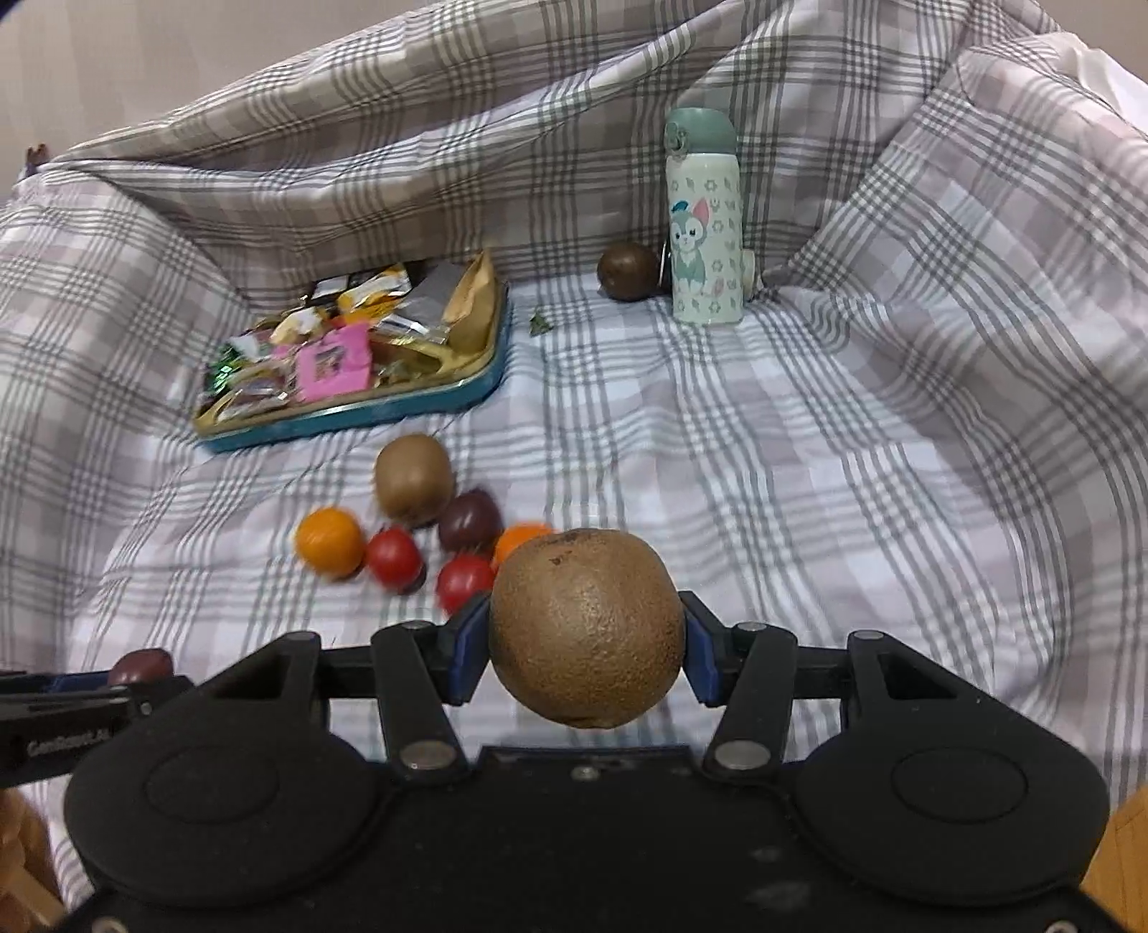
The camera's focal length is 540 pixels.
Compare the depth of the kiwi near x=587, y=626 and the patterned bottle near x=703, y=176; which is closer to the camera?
The kiwi.
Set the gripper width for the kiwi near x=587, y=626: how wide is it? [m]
Approximately 0.043 m.
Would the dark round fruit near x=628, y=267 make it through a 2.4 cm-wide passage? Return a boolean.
False
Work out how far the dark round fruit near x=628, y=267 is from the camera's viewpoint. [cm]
Approximately 48.1 cm.
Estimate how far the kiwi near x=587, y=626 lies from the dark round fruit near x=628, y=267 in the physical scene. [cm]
Approximately 44.0 cm.
